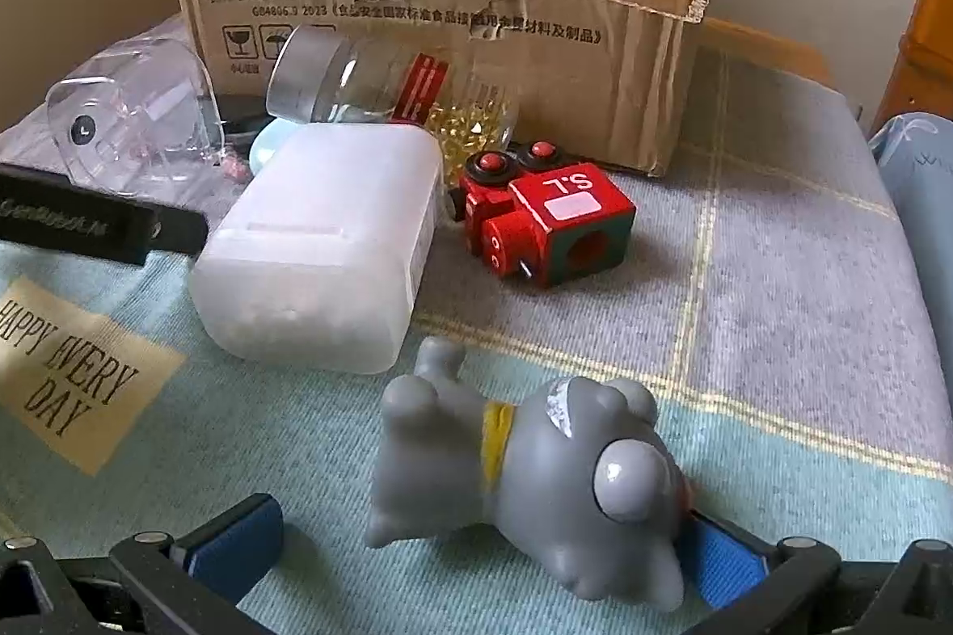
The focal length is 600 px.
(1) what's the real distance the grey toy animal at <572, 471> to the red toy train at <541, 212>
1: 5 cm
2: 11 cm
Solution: 2
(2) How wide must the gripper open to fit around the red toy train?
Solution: 6 cm
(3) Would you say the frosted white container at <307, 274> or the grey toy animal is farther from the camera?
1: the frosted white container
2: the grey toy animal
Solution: 1
